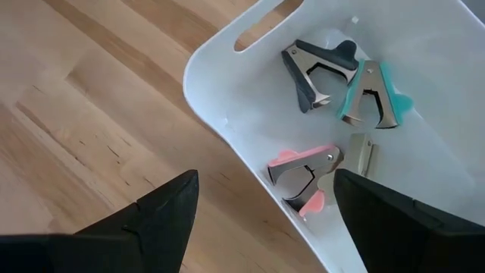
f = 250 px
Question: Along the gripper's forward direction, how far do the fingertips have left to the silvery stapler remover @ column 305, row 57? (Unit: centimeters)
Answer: I'd say 10.0 centimeters.

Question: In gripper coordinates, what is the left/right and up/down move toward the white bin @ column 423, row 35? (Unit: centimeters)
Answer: To line the gripper up with the white bin @ column 423, row 35 in its own frame, it should move 9.2 centimeters to the right and 6.1 centimeters up.

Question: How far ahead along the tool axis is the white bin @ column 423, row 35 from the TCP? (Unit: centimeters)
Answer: Close to 5.8 centimeters.

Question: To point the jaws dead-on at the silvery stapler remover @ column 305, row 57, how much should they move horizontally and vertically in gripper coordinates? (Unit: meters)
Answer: Go 0.034 meters to the right and 0.046 meters up.

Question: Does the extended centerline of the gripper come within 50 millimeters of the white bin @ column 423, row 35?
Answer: No.

